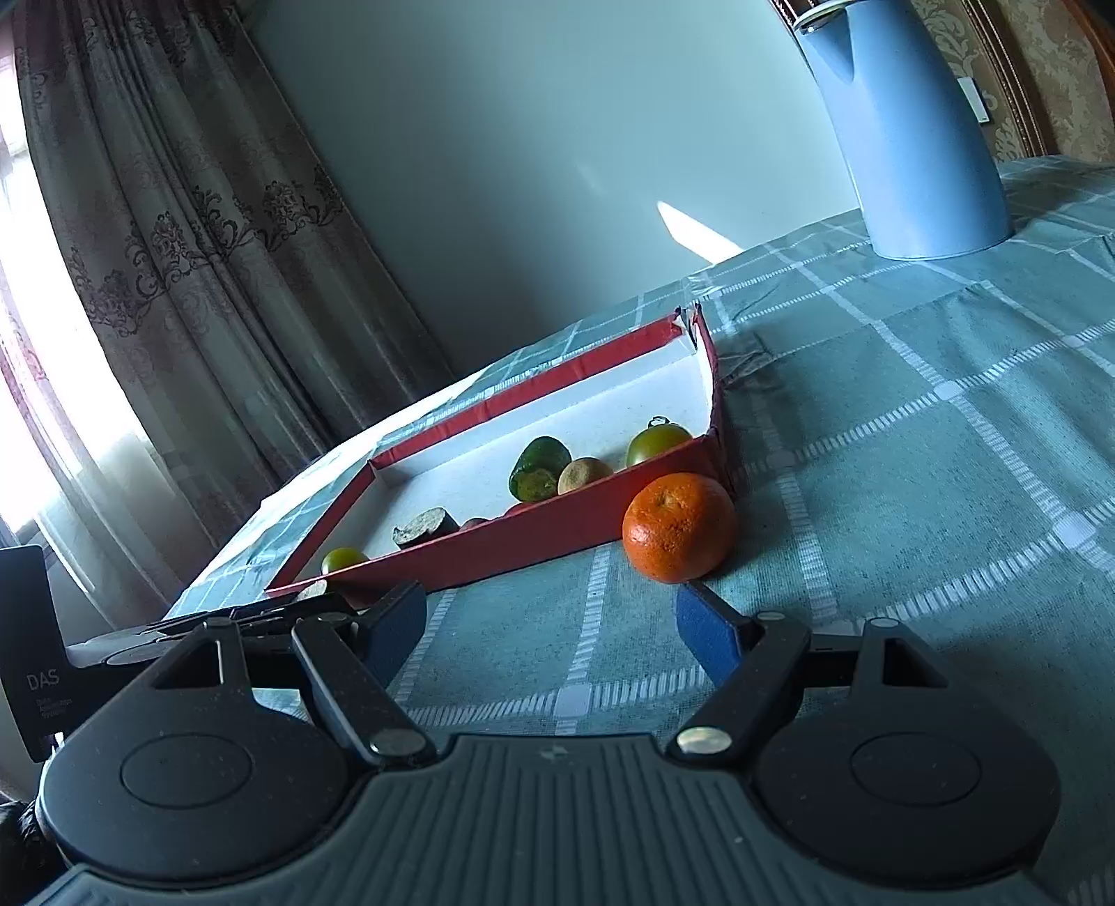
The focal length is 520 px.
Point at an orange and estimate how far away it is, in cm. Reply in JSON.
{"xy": [679, 523], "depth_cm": 17.5}
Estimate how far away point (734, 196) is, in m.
0.900
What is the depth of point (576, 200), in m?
1.050
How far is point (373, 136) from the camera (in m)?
1.129
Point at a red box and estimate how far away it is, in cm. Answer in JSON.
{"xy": [594, 401], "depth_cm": 38.3}
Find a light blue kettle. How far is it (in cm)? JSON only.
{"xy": [907, 130], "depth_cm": 26.0}
